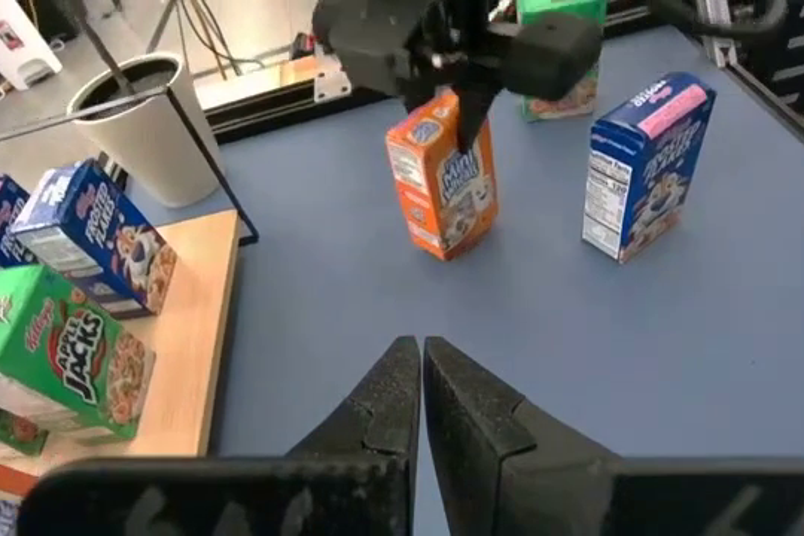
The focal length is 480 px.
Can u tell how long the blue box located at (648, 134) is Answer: 5.3 inches
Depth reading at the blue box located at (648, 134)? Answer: 11.8 inches
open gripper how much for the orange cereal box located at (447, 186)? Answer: 3.2 inches
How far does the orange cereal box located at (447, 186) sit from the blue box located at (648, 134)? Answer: 5.4 inches
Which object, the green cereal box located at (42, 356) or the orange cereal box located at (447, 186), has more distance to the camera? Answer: The orange cereal box
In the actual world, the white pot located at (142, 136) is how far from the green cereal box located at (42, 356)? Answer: 10.8 inches
